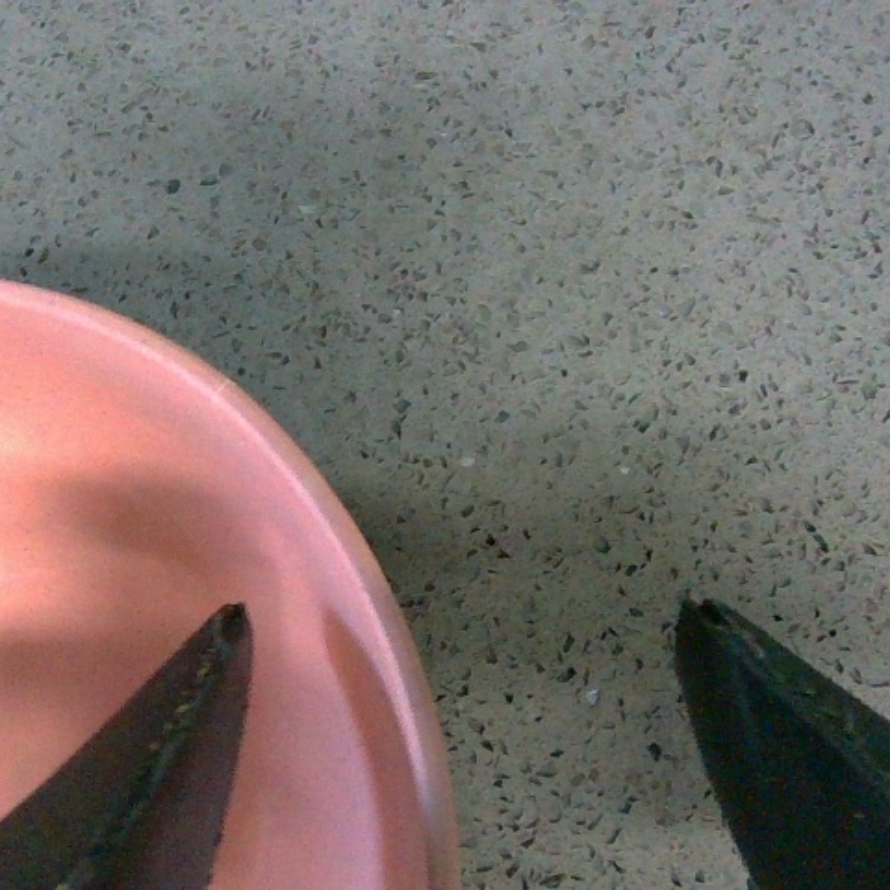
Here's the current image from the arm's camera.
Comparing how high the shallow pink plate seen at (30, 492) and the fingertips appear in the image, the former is higher.
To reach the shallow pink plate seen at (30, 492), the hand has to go left.
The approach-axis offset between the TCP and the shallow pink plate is 0.030 m.
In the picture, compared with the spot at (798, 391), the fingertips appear lower.
